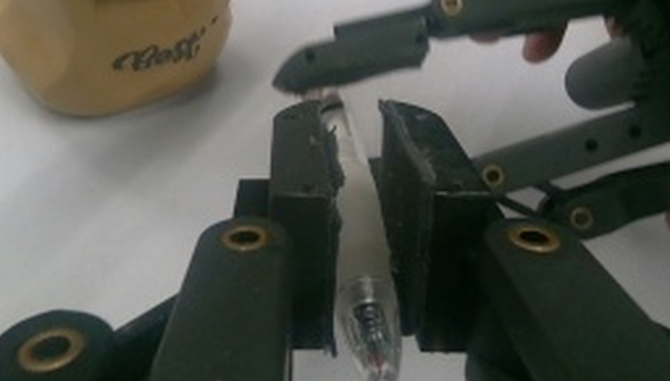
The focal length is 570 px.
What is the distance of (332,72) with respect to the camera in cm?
14.2

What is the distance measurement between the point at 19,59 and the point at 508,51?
234mm

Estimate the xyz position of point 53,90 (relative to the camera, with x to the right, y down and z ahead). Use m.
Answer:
(-0.095, -0.034, 0.184)

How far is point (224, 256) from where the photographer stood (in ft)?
0.226

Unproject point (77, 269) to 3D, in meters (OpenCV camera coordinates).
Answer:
(-0.081, 0.025, 0.175)

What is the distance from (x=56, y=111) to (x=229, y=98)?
6.6cm

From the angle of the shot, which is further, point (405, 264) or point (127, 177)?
point (127, 177)

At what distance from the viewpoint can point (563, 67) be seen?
1.019 ft

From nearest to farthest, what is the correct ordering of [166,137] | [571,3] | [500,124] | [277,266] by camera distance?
[277,266] < [571,3] < [166,137] < [500,124]

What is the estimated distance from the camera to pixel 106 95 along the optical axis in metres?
0.189

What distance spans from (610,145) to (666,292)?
135 millimetres

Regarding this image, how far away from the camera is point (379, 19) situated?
0.145m

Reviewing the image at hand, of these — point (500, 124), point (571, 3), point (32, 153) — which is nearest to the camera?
point (571, 3)

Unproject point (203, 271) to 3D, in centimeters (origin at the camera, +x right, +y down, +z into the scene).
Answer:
(-1.5, 0.9, 6.6)

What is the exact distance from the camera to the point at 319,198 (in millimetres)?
74

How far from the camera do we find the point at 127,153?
7.88 inches

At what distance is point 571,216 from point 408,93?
128mm

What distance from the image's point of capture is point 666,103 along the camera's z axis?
14.5 centimetres

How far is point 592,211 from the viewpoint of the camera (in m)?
0.148

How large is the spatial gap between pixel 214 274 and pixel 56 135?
0.514 ft

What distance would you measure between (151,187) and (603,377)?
0.555 ft

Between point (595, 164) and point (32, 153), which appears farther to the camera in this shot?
point (32, 153)

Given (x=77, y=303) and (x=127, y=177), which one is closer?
(x=77, y=303)
